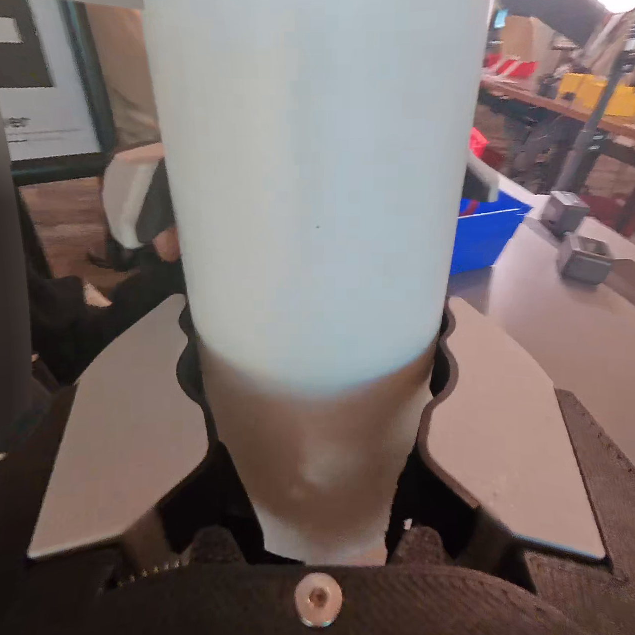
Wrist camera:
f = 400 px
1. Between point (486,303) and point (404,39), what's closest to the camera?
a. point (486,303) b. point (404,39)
b
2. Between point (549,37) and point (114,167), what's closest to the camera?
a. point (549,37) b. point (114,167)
b
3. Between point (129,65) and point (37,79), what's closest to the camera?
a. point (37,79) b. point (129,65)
a
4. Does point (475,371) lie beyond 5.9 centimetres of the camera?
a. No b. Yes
b
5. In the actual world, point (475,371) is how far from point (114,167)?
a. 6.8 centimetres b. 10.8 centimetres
b
